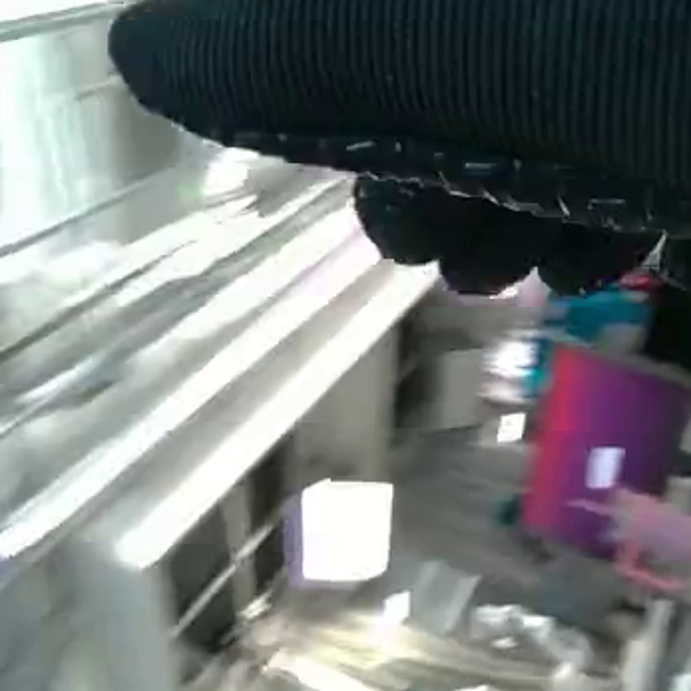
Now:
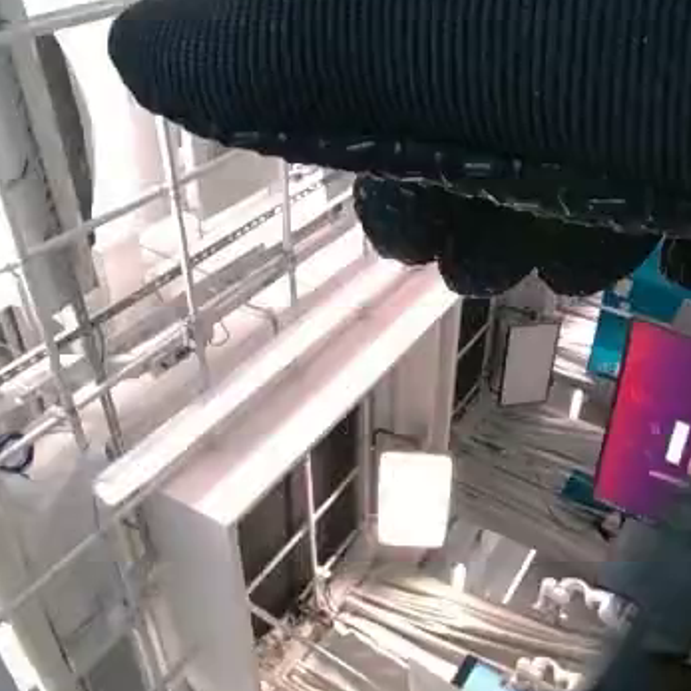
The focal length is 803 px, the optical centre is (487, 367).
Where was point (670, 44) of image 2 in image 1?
on the gripper
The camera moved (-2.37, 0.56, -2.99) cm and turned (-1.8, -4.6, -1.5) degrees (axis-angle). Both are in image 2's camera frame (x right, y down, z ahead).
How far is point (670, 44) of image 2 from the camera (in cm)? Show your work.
Same point in image 1: it moves with the camera, so can't triangulate
Depth ≈ 7.0 cm
